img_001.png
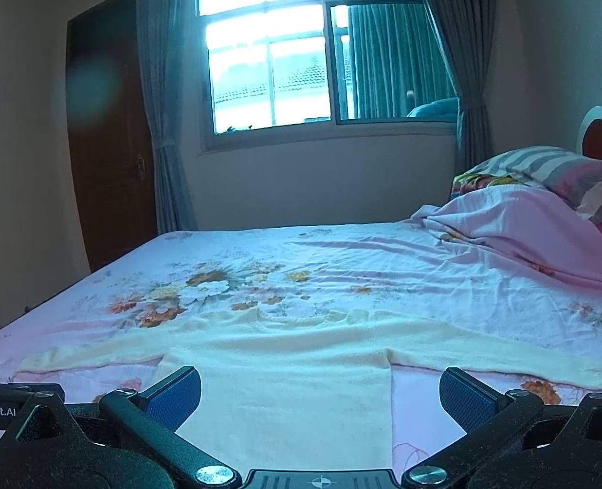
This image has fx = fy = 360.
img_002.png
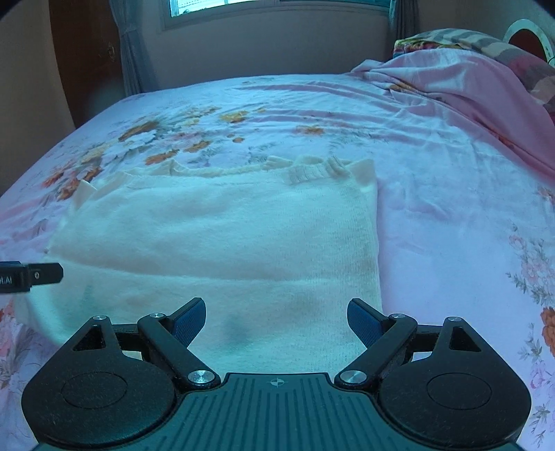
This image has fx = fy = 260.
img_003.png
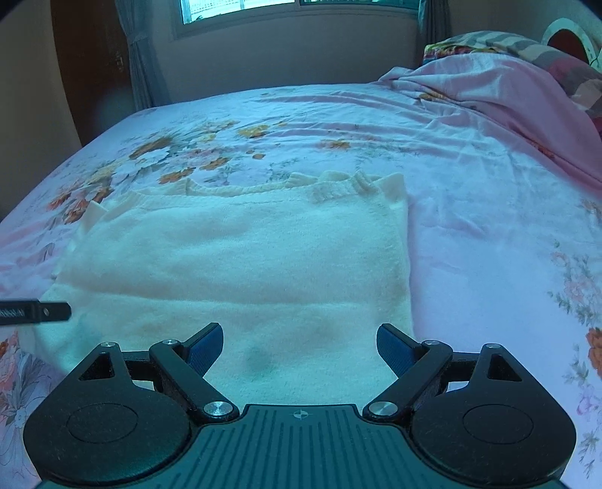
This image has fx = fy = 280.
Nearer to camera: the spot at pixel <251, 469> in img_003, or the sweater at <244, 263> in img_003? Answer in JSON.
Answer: {"result": "spot at pixel <251, 469> in img_003"}
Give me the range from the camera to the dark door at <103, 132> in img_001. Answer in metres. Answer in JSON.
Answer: {"result_m": 2.38}
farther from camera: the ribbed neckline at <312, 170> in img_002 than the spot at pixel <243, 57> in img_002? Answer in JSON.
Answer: {"result": false}
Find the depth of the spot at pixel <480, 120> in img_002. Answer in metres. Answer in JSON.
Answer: {"result_m": 0.42}
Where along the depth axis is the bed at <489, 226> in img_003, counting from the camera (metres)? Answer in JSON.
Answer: {"result_m": 0.26}
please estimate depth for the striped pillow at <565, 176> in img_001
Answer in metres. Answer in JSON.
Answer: {"result_m": 0.81}
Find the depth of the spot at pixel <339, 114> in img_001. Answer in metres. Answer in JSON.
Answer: {"result_m": 2.18}
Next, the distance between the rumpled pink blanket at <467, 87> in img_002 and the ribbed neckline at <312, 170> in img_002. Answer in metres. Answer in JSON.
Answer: {"result_m": 0.50}
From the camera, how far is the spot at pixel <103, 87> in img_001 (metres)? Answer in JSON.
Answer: {"result_m": 2.29}
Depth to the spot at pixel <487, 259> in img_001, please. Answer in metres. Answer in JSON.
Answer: {"result_m": 0.86}
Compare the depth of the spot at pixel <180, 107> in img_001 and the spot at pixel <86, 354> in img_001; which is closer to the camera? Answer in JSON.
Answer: {"result": "spot at pixel <86, 354> in img_001"}
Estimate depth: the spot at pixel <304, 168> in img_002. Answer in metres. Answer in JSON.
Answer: {"result_m": 0.31}
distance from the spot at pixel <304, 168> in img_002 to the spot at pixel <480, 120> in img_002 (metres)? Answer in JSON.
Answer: {"result_m": 0.50}
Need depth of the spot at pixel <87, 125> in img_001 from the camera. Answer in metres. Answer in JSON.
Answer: {"result_m": 2.40}
